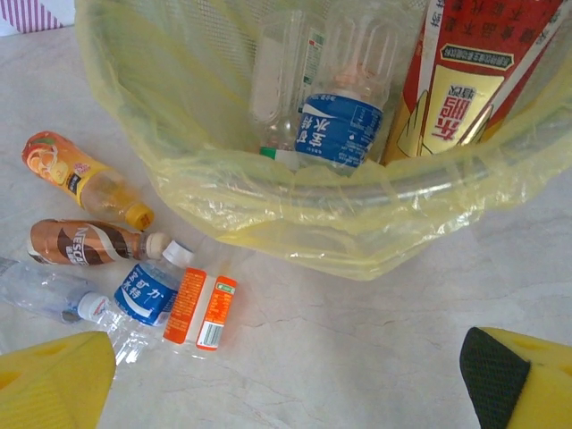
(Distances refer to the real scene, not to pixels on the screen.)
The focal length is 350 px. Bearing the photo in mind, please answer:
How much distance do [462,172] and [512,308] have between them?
304 millimetres

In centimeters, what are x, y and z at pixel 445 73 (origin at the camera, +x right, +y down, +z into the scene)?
(9.1, -7.9, 19.3)

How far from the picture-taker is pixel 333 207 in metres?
0.13

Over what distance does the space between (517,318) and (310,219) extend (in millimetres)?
322

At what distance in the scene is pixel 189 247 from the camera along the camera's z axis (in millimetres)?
439

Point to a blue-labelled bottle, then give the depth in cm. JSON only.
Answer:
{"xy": [335, 130], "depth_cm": 26.0}

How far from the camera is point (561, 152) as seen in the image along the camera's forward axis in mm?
116

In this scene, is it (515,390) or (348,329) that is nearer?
(515,390)

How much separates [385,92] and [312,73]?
0.07m

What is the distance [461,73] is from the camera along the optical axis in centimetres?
19.0

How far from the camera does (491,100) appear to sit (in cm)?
19.4

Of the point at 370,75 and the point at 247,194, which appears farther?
the point at 370,75

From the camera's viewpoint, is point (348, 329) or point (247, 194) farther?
point (348, 329)

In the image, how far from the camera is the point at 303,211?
0.433 feet

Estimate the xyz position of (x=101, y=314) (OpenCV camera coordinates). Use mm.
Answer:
(-219, 119, 422)

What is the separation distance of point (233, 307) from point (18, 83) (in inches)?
21.03

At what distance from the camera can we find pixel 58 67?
1.872 feet

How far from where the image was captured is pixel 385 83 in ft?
0.85
